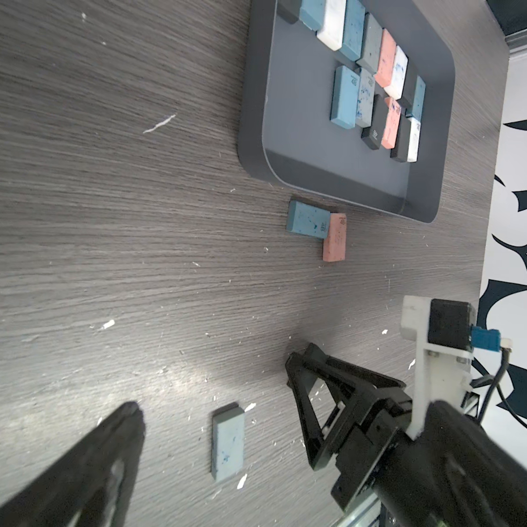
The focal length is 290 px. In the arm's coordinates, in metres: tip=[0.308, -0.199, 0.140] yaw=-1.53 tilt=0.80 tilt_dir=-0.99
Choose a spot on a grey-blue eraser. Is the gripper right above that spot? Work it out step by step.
Grey-blue eraser: pixel (229, 444)
Spot straight below the gripper: (149, 323)
Gap right in the image ≈ 0.053 m
Gap up in the image ≈ -0.100 m
Image right, in the arm's axes = (cos(yaw), sin(yaw)) = (cos(-1.53), sin(-1.53)) = (0.041, -0.999)
Image up, in the arm's axes = (-sin(yaw), cos(yaw)) = (0.999, 0.041)
Move = gap right * image right + gap up * image up = 0.053 * (0.041, -0.999) + (-0.100) * (0.999, 0.041) = (-0.098, -0.057) m
New position = tip + move = (0.308, -0.199) + (-0.098, -0.057) = (0.210, -0.256) m
Length of the move = sqrt((-0.098)^2 + (-0.057)^2) = 0.113 m
Lined up (within 0.02 m)? 0.113 >= 0.02, so no
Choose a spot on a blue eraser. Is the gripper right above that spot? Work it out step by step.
Blue eraser: pixel (306, 218)
Spot straight below the gripper: (149, 323)
Gap right in the image ≈ 0.131 m
Gap up in the image ≈ 0.063 m
Image right, in the arm's axes = (cos(yaw), sin(yaw)) = (cos(-1.53), sin(-1.53)) = (0.041, -0.999)
Image up, in the arm's axes = (-sin(yaw), cos(yaw)) = (0.999, 0.041)
Move = gap right * image right + gap up * image up = 0.131 * (0.041, -0.999) + 0.063 * (0.999, 0.041) = (0.068, -0.128) m
New position = tip + move = (0.308, -0.199) + (0.068, -0.128) = (0.376, -0.327) m
Length of the move = sqrt(0.068^2 + (-0.128)^2) = 0.145 m
Lined up (within 0.02 m)? 0.145 >= 0.02, so no
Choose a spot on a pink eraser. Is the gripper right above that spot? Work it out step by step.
Pink eraser: pixel (335, 236)
Spot straight below the gripper: (149, 323)
Gap right in the image ≈ 0.170 m
Gap up in the image ≈ 0.047 m
Image right, in the arm's axes = (cos(yaw), sin(yaw)) = (cos(-1.53), sin(-1.53)) = (0.041, -0.999)
Image up, in the arm's axes = (-sin(yaw), cos(yaw)) = (0.999, 0.041)
Move = gap right * image right + gap up * image up = 0.170 * (0.041, -0.999) + 0.047 * (0.999, 0.041) = (0.054, -0.168) m
New position = tip + move = (0.308, -0.199) + (0.054, -0.168) = (0.362, -0.367) m
Length of the move = sqrt(0.054^2 + (-0.168)^2) = 0.176 m
Lined up (within 0.02 m)? 0.176 >= 0.02, so no
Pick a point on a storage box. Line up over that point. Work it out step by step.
Storage box: pixel (251, 114)
Spot straight below the gripper: (149, 323)
Gap right in the image ≈ 0.060 m
Gap up in the image ≈ 0.126 m
Image right, in the arm's axes = (cos(yaw), sin(yaw)) = (cos(-1.53), sin(-1.53)) = (0.041, -0.999)
Image up, in the arm's axes = (-sin(yaw), cos(yaw)) = (0.999, 0.041)
Move = gap right * image right + gap up * image up = 0.060 * (0.041, -0.999) + 0.126 * (0.999, 0.041) = (0.128, -0.055) m
New position = tip + move = (0.308, -0.199) + (0.128, -0.055) = (0.436, -0.254) m
Length of the move = sqrt(0.128^2 + (-0.055)^2) = 0.139 m
Lined up to begin with (within 0.02 m)? 0.139 >= 0.02, so no
